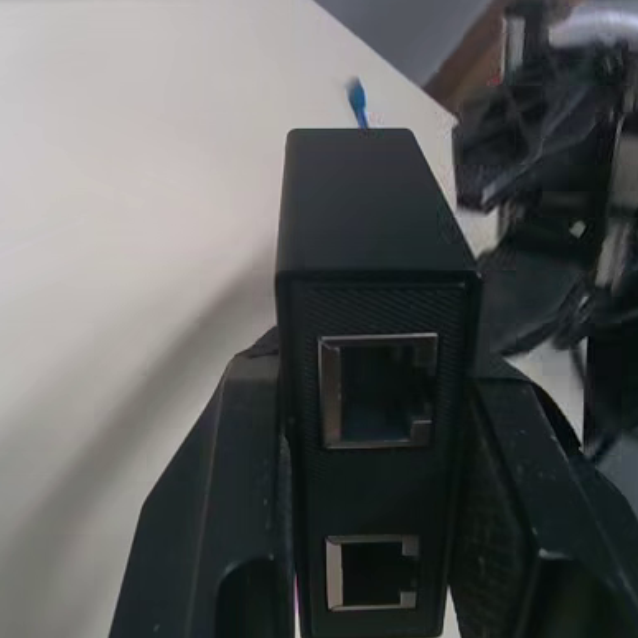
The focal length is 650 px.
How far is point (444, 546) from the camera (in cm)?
7.8
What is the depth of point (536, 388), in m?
0.07
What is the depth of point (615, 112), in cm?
15.0
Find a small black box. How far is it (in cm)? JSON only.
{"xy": [376, 276], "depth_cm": 6.6}
